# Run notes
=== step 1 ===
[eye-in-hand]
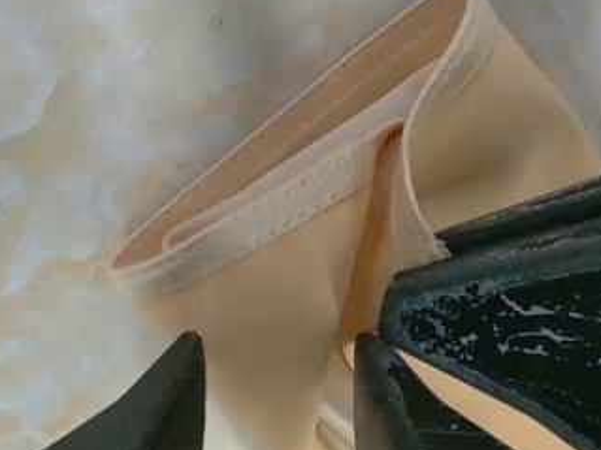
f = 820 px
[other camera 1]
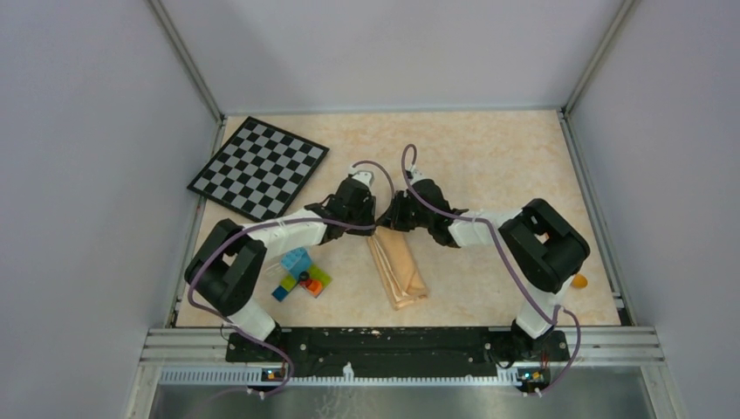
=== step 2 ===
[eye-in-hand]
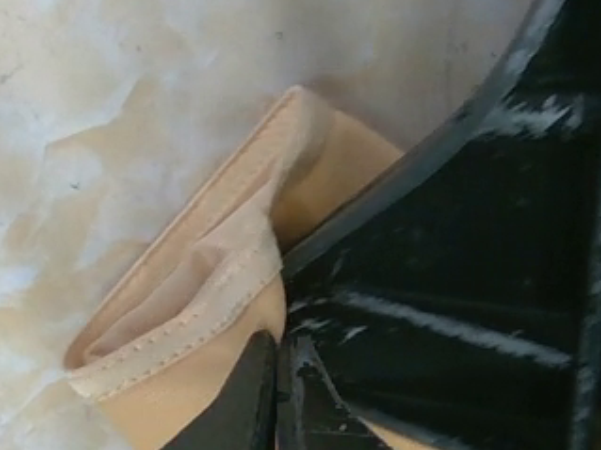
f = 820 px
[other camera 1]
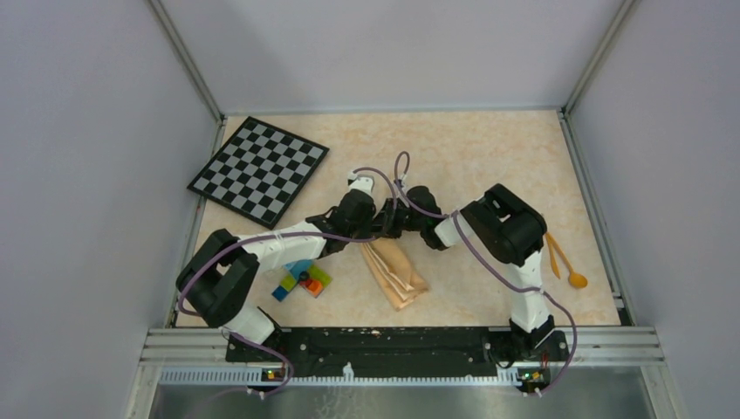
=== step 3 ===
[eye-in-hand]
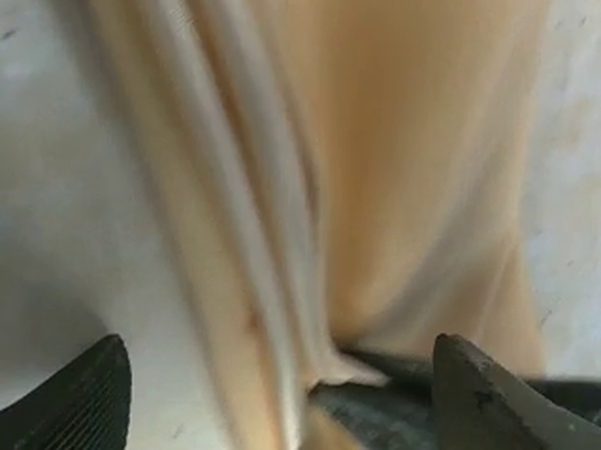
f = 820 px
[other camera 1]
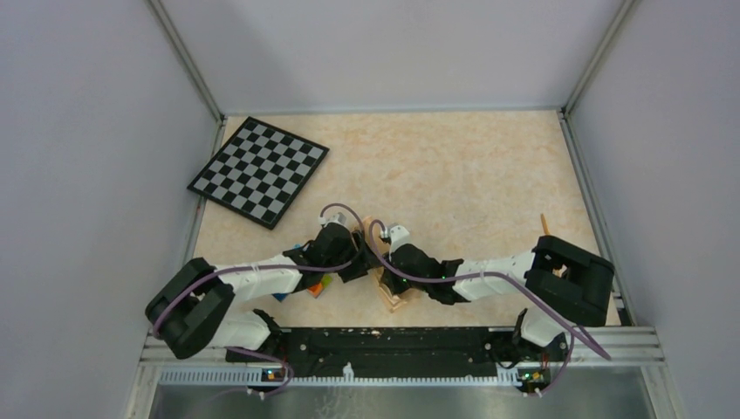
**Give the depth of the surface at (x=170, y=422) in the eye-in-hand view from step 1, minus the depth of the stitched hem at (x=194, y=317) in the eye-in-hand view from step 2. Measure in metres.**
-0.060 m

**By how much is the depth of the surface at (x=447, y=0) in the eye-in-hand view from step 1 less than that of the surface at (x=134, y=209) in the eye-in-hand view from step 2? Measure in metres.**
0.026 m

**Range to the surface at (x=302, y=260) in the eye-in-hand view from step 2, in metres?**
0.155 m

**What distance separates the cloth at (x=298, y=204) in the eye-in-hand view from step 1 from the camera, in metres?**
0.143 m

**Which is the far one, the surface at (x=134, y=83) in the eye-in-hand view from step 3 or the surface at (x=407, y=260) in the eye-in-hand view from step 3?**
the surface at (x=407, y=260) in the eye-in-hand view from step 3

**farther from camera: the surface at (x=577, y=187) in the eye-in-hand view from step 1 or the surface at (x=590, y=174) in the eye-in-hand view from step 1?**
the surface at (x=590, y=174) in the eye-in-hand view from step 1

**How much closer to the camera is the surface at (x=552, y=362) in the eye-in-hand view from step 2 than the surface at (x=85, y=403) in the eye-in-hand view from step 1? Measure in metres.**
0.039 m

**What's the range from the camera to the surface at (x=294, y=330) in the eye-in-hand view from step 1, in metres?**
0.151 m

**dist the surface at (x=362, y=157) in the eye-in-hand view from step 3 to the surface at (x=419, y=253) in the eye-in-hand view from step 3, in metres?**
0.027 m

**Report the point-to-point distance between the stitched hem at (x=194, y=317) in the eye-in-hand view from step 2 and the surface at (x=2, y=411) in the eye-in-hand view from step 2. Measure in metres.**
0.057 m

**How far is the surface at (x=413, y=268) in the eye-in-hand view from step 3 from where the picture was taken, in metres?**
0.179 m

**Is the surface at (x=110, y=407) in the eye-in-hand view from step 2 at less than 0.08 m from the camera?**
no

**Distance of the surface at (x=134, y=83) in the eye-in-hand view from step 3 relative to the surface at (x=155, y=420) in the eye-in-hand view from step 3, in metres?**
0.071 m

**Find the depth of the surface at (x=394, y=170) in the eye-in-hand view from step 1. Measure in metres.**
0.138 m

